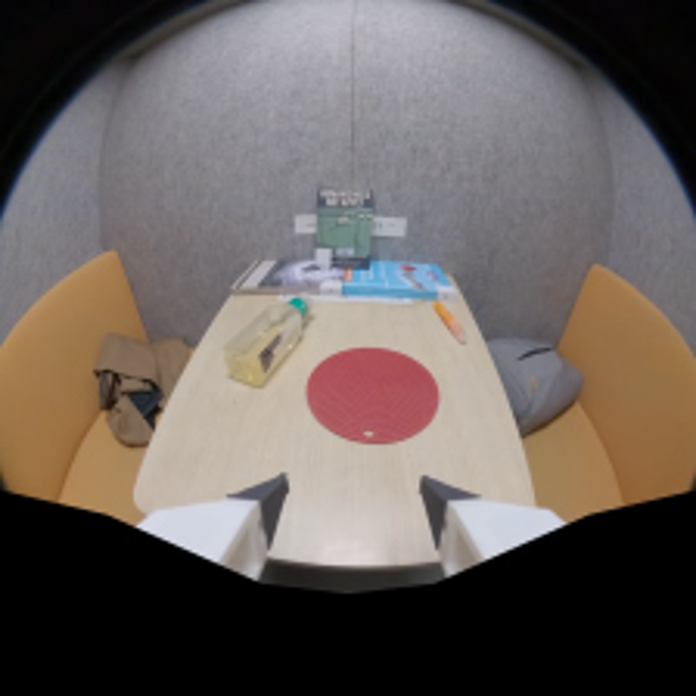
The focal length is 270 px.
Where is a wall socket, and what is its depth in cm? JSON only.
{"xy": [389, 225], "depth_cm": 65.4}
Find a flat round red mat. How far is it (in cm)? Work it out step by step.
Location: (374, 393)
Edges: (309, 396), (436, 396)
Apparent size = 436 - 309 = 127 px
Real size ≈ 16.6 cm
Depth = focal length × real size / apparent size = 270 × 16.6 / 127 = 35.3 cm
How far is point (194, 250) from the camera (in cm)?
70.5
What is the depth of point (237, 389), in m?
0.35
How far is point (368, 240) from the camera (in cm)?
63.5
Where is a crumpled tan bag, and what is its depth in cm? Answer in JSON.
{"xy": [132, 383], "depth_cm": 59.7}
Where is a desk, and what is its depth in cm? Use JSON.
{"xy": [234, 452], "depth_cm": 27.1}
